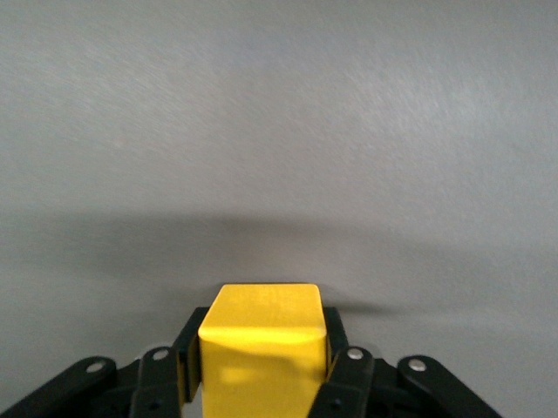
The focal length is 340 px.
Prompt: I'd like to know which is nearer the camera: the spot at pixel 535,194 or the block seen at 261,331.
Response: the block seen at 261,331

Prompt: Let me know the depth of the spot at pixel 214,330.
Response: about 12.8 centimetres

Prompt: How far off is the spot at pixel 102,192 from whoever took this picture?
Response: about 17.8 centimetres

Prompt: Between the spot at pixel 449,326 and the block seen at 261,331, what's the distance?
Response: about 11.4 centimetres

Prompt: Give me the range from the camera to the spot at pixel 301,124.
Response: about 17.2 centimetres

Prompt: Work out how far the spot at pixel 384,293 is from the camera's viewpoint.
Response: about 18.1 centimetres

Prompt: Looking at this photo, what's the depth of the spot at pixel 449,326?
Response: about 18.2 centimetres

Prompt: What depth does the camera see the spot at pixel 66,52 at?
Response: about 17.0 centimetres

